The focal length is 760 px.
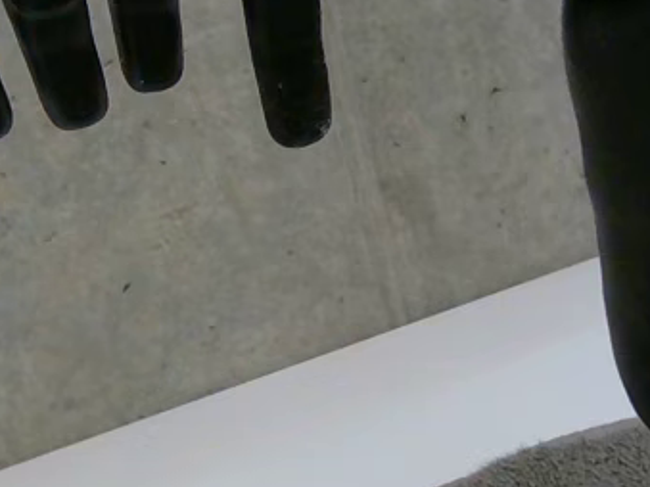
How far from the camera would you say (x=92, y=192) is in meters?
0.55

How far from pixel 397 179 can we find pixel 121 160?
22.4 cm

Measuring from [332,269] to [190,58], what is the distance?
7.76 inches

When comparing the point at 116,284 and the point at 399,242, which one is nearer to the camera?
the point at 116,284

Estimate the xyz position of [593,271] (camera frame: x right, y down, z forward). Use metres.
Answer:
(0.230, 0.025, 0.659)

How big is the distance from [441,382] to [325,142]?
0.741 feet

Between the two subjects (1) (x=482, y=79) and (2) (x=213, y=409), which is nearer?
(2) (x=213, y=409)

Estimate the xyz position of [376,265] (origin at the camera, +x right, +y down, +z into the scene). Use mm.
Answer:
(42, 19, 628)

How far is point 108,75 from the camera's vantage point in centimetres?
55.0

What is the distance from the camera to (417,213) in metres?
0.64

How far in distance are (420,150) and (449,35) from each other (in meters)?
0.10

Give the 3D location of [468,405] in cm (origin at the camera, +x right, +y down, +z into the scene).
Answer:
(8.2, 9.4, 43.3)

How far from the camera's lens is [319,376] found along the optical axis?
559mm

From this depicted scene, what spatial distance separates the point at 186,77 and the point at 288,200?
0.12 meters

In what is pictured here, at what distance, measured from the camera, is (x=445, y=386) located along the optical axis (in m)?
0.47

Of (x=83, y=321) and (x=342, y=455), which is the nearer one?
(x=342, y=455)

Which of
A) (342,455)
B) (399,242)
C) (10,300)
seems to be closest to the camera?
(342,455)

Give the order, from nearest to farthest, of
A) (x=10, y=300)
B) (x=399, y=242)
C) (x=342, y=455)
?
(x=342, y=455) → (x=10, y=300) → (x=399, y=242)

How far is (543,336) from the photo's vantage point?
525 millimetres

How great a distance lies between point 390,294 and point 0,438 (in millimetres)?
325

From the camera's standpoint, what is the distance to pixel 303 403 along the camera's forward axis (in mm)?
501

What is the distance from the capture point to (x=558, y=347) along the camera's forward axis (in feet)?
1.61

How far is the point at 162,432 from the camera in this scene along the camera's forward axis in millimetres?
516
